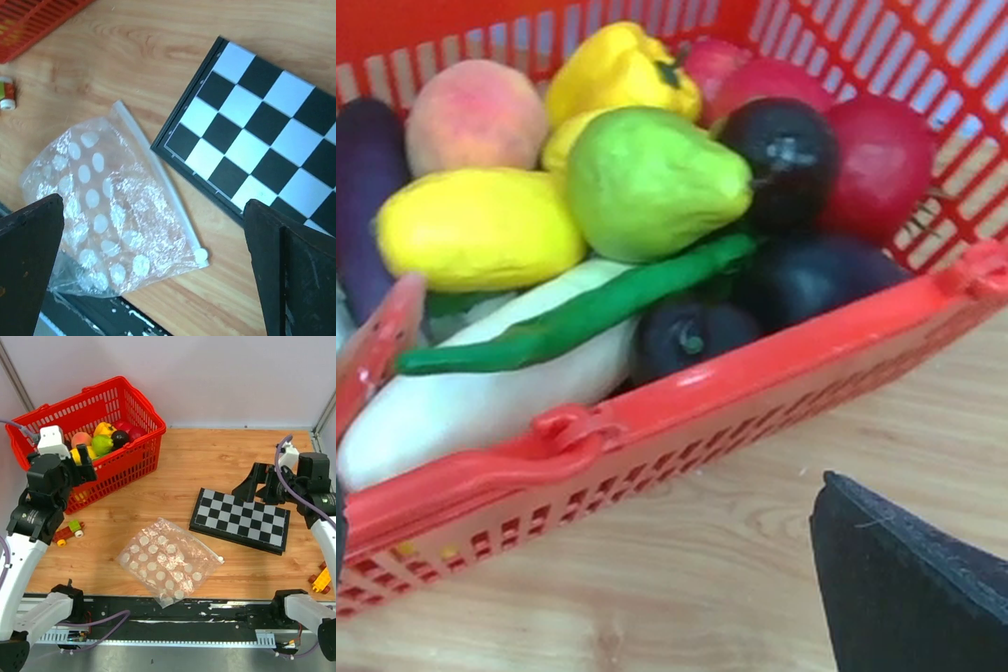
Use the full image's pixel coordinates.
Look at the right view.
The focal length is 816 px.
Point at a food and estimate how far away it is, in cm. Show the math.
Location: (527, 240)
Edge pixels: (377, 235), (576, 224)
Size in the image = sqrt((576 - 377)**2 + (235 - 224)**2) = 199 px
Real size ~ 9.4 cm
Distance from the camera = focal length * real size / size in the image = 816 * 9.4 / 199 = 38.5 cm
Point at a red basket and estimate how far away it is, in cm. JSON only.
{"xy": [828, 336], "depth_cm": 25.4}
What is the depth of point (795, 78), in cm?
46.6
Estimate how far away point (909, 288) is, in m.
0.266
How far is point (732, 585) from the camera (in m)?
0.460
